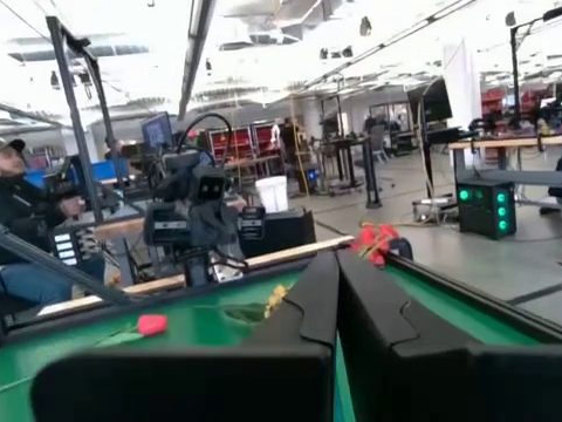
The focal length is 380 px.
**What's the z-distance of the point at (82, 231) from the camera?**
about 217.2 cm

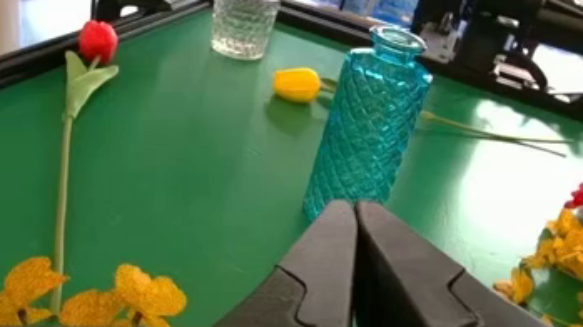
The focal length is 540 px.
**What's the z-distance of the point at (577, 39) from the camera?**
about 98.5 cm

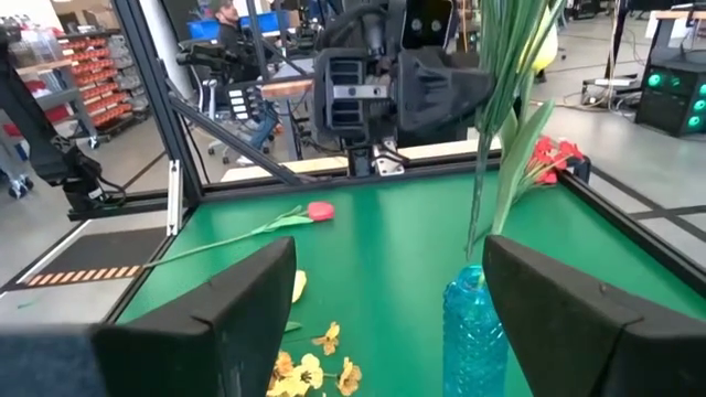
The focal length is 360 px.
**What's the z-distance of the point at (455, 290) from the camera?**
about 29.1 cm

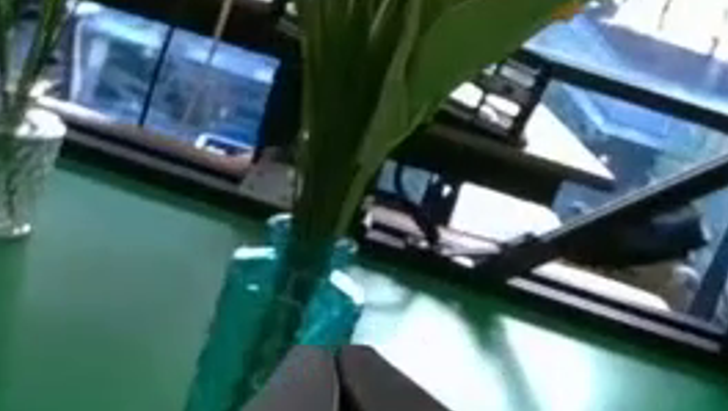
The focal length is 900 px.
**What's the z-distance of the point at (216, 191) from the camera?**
about 76.9 cm

